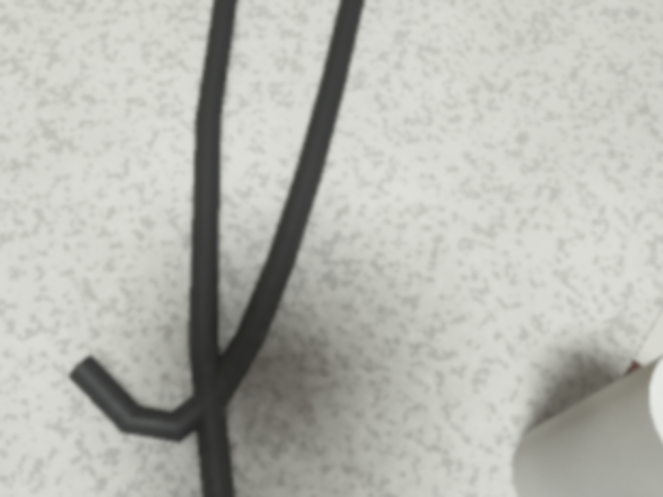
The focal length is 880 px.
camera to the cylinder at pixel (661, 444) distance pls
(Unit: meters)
Roughly 0.132 m from the viewpoint.

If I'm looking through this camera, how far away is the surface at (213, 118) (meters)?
It's roughly 0.196 m from the lens.

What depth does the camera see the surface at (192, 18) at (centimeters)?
Estimated at 21.4 cm.

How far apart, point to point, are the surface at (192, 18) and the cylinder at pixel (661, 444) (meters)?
About 0.143 m, straight-line.

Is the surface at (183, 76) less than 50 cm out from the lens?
Yes.

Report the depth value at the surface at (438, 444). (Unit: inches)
Somewhere near 7.1 in.

